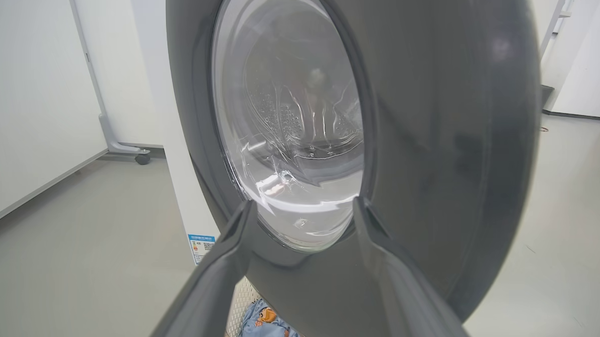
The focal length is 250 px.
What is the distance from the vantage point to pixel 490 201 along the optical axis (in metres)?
0.10

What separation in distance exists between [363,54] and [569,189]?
1.69 m

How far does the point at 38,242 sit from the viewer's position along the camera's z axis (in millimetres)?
718

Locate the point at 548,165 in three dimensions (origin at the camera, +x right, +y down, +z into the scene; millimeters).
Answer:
(1497, -19, 1430)

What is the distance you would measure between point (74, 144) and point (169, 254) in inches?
27.38

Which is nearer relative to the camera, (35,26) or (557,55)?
(35,26)

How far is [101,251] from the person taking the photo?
0.71m

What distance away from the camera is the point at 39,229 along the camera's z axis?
76.6cm

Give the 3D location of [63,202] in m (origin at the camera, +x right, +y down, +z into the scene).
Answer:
(-0.892, 0.128, 0.898)

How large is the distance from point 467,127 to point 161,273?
777 mm

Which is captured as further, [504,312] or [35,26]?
[35,26]

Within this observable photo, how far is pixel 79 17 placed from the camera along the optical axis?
93.2 centimetres

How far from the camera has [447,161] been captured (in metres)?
0.10

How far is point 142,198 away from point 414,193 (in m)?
1.07

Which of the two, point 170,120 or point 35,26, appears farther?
point 35,26

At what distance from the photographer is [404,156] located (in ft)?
0.40

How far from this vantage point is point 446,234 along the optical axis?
11.0cm

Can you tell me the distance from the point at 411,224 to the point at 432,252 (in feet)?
0.05

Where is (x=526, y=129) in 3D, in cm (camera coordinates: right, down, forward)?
(8.0, -1.4, 8.5)

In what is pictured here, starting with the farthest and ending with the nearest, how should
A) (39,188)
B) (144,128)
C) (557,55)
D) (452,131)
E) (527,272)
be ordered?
(557,55) > (144,128) > (39,188) > (527,272) > (452,131)

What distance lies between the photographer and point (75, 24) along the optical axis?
93.0 centimetres

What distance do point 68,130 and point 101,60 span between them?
316 millimetres

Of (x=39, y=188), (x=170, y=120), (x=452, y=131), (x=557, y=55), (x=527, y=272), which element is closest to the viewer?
(x=452, y=131)
